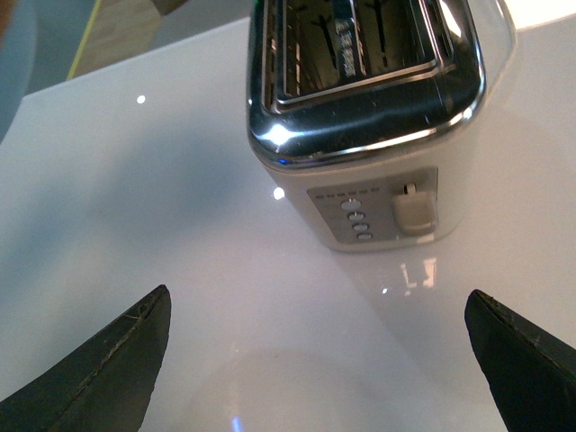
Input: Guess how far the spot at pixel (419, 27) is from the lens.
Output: About 23.3 centimeters.
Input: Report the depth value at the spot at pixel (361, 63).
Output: About 23.5 centimeters.
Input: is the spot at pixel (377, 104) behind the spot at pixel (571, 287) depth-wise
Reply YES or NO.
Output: NO.
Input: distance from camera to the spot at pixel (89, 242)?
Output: About 52.4 centimeters.
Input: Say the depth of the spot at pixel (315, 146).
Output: About 21.9 centimeters.
